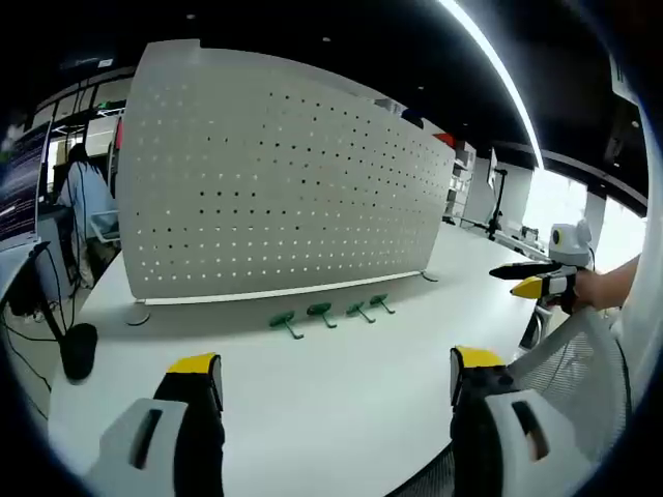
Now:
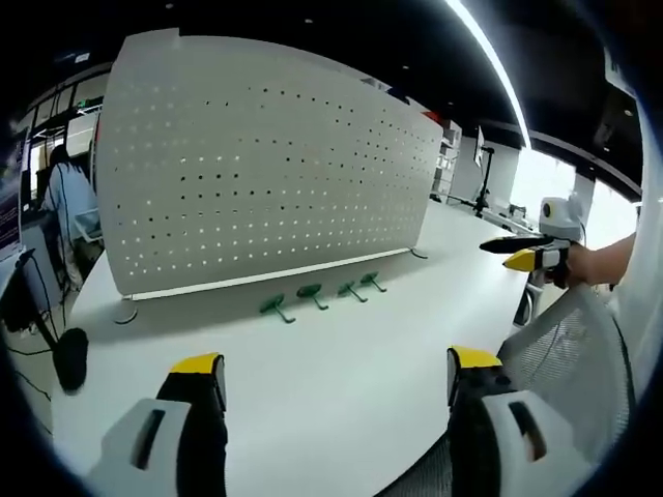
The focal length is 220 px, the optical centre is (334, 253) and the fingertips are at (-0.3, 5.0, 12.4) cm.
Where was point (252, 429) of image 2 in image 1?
[253, 437]
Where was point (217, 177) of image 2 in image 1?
[234, 194]
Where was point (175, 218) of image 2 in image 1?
[193, 231]
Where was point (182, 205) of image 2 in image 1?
[200, 219]
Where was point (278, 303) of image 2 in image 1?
[288, 319]
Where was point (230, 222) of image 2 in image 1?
[246, 238]
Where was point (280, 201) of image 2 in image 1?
[294, 221]
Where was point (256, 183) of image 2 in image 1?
[272, 203]
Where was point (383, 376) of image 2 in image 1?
[387, 394]
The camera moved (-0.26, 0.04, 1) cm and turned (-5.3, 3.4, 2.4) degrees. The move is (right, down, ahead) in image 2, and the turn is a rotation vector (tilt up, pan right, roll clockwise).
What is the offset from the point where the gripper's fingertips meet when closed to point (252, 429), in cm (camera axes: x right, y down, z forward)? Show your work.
Match in image 1: (253, 437)
Lens distortion: too large to triangulate
Depth by eye ≈ 14.5 cm
Right of the camera ≈ -7.7 cm
Down from the camera ≈ 16.5 cm
Offset = (right, down, depth) - fingertips = (-7.7, 16.5, 14.5) - (-0.3, 5.0, 12.4) = (-7.4, 11.5, 2.1) cm
Between the fingers? no
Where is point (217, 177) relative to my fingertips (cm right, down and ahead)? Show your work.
Match in image 1: (234, 194)
Lens distortion: too large to triangulate
Depth by eye ≈ 25.8 cm
Right of the camera ≈ -16.1 cm
Down from the camera ≈ -10.4 cm
Offset = (right, down, depth) - fingertips = (-16.1, -10.4, 25.8) - (-0.3, 5.0, 12.4) = (-15.8, -15.4, 13.4) cm
Between the fingers? no
